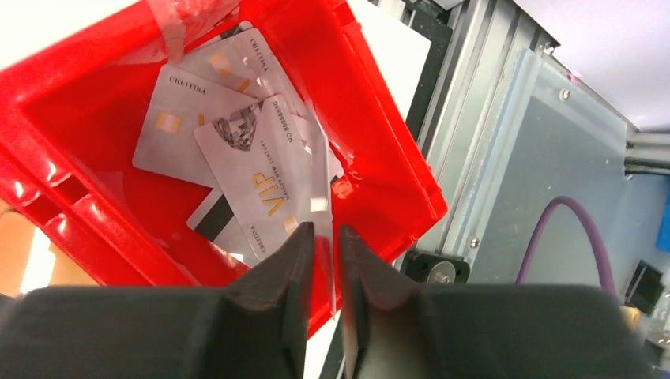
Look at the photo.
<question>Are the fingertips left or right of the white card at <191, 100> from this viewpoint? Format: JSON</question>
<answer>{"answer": "right"}</answer>
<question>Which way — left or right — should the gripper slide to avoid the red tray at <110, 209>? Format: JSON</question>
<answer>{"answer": "right"}</answer>
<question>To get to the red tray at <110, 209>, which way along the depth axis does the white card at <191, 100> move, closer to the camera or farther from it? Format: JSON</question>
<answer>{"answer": "closer"}</answer>
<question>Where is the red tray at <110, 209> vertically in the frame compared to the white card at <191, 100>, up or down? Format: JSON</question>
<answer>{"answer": "down"}</answer>
